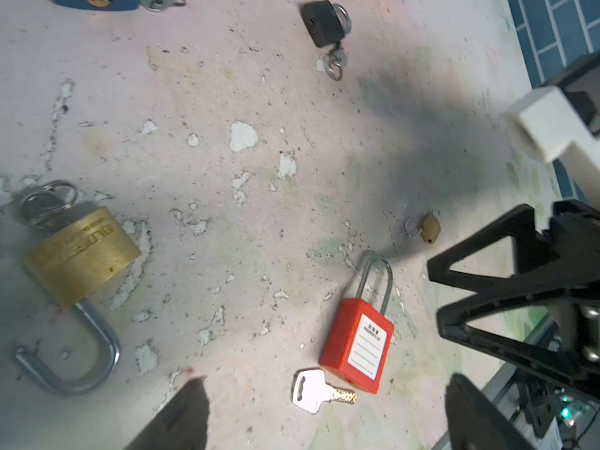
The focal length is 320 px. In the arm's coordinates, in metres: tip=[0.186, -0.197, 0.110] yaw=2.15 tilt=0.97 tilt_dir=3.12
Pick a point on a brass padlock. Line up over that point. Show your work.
Brass padlock: pixel (90, 249)
Going straight down, the gripper lands at: (195, 354)
Offset right in the picture: about -0.054 m
Offset up in the picture: about 0.046 m
Picture right, in the arm's axes = (cos(yaw), sin(yaw)) = (cos(2.15), sin(2.15)) = (-0.547, 0.837)
Picture up, in the arm's axes = (-sin(yaw), cos(yaw)) = (-0.837, -0.547)
Move = offset right * picture right + offset up * picture up = -0.054 * (-0.547, 0.837) + 0.046 * (-0.837, -0.547) = (-0.009, -0.070) m
Target = tip + move = (0.186, -0.197) + (-0.009, -0.070) = (0.177, -0.267) m
Length of the move = sqrt((-0.009)^2 + (-0.070)^2) = 0.071 m
Already lined up (within 0.02 m)? 0.071 >= 0.02, so no
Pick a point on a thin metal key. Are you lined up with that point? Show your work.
Thin metal key: pixel (312, 392)
Going straight down, the gripper lands at: (195, 354)
Offset right in the picture: about 0.074 m
Offset up in the picture: about -0.027 m
Picture right, in the arm's axes = (cos(yaw), sin(yaw)) = (cos(2.15), sin(2.15)) = (-0.547, 0.837)
Picture up, in the arm's axes = (-sin(yaw), cos(yaw)) = (-0.837, -0.547)
Move = offset right * picture right + offset up * picture up = 0.074 * (-0.547, 0.837) + (-0.027) * (-0.837, -0.547) = (-0.018, 0.077) m
Target = tip + move = (0.186, -0.197) + (-0.018, 0.077) = (0.168, -0.120) m
Length of the move = sqrt((-0.018)^2 + 0.077^2) = 0.079 m
Lined up (within 0.02 m)? 0.079 >= 0.02, so no
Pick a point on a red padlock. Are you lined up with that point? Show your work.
Red padlock: pixel (353, 354)
Going straight down, the gripper lands at: (195, 354)
Offset right in the picture: about 0.091 m
Offset up in the picture: about -0.006 m
Picture right, in the arm's axes = (cos(yaw), sin(yaw)) = (cos(2.15), sin(2.15)) = (-0.547, 0.837)
Picture up, in the arm's axes = (-sin(yaw), cos(yaw)) = (-0.837, -0.547)
Move = offset right * picture right + offset up * picture up = 0.091 * (-0.547, 0.837) + (-0.006) * (-0.837, -0.547) = (-0.045, 0.079) m
Target = tip + move = (0.186, -0.197) + (-0.045, 0.079) = (0.141, -0.118) m
Length of the move = sqrt((-0.045)^2 + 0.079^2) = 0.091 m
Lined up (within 0.02 m)? 0.091 >= 0.02, so no
